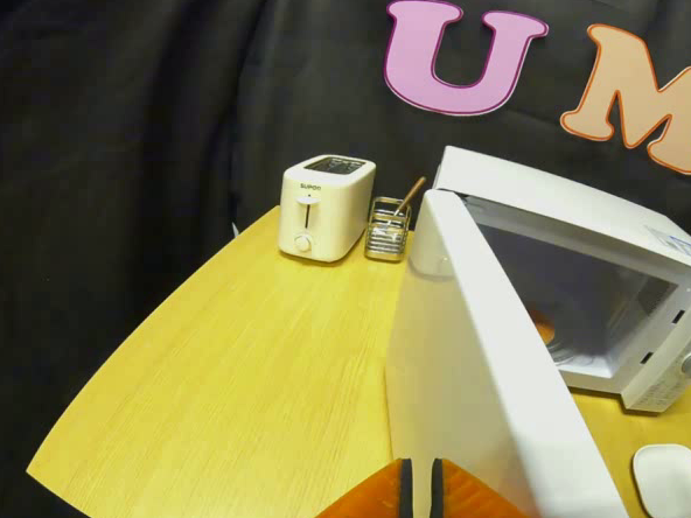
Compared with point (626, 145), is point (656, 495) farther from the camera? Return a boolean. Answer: false
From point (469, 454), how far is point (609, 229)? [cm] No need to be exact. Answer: approx. 30 cm
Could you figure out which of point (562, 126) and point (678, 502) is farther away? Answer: point (562, 126)
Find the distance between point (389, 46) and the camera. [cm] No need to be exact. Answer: approx. 68 cm
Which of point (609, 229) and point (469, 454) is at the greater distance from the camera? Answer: point (609, 229)
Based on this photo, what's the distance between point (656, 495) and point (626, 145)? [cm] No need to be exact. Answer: approx. 72 cm
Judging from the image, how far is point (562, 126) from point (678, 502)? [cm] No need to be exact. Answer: approx. 76 cm
